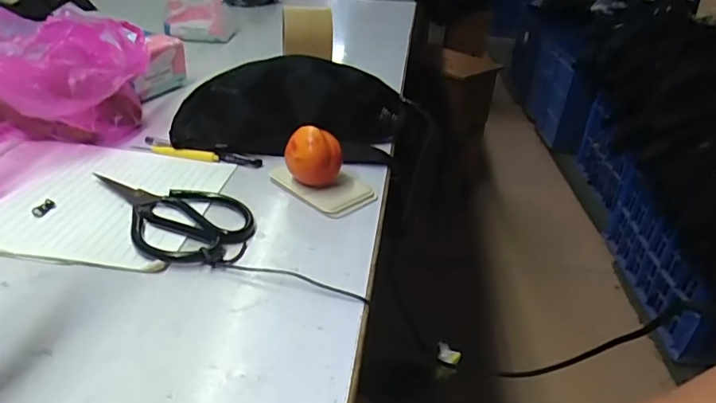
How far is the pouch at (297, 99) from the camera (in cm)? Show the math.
Edges: (178, 107), (431, 131)
True span ~ 29.6 cm
Apparent span = sqrt((431 - 178)**2 + (131 - 107)**2) = 254 px
Focal length ~ 500 px
Distance from the camera = focal length * true span / apparent span = 500 * 29.6 / 254 = 58.3 cm
